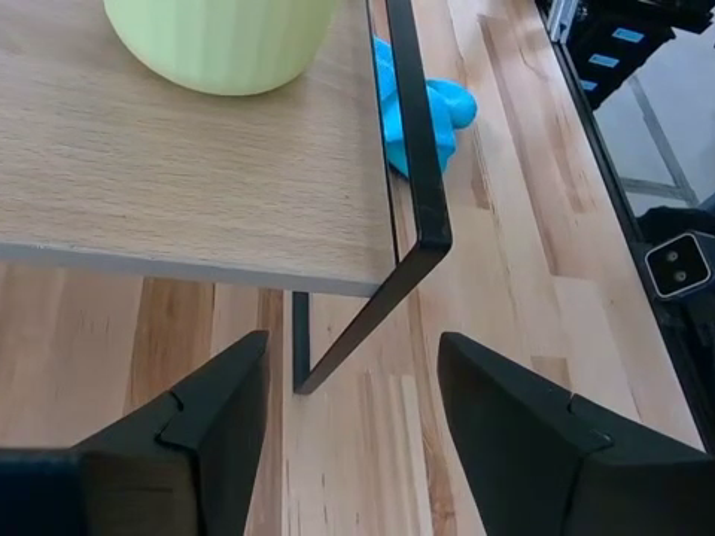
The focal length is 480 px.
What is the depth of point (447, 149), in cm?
39.4
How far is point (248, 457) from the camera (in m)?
0.084
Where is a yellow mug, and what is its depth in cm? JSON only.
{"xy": [231, 46], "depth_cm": 15.8}
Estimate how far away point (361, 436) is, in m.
0.289
